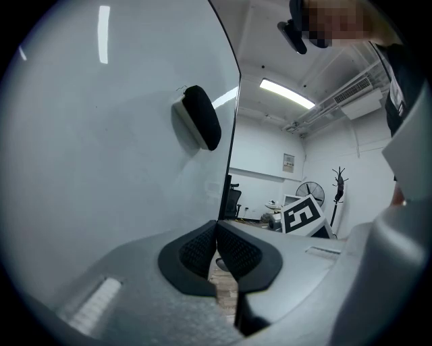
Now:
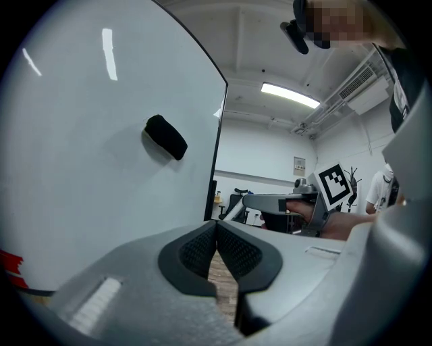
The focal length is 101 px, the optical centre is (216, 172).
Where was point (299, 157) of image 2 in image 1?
[288, 154]
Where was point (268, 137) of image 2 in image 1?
[261, 133]
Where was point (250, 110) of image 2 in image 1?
[245, 104]
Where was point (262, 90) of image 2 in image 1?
[261, 86]
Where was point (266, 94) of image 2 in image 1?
[264, 91]
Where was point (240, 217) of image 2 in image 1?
[232, 211]
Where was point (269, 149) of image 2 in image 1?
[261, 145]
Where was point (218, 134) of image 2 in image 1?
[232, 125]
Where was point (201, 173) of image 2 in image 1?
[219, 165]
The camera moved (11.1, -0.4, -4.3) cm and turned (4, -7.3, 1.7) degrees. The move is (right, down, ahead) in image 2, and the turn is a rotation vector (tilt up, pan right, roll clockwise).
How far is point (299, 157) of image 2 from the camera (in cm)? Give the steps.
In image 1: (288, 154)
Lens distortion: too large to triangulate
Depth by eye: about 273.4 cm
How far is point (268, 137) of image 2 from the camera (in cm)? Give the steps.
In image 1: (261, 133)
Lens distortion: too large to triangulate
Depth by eye: about 286.3 cm
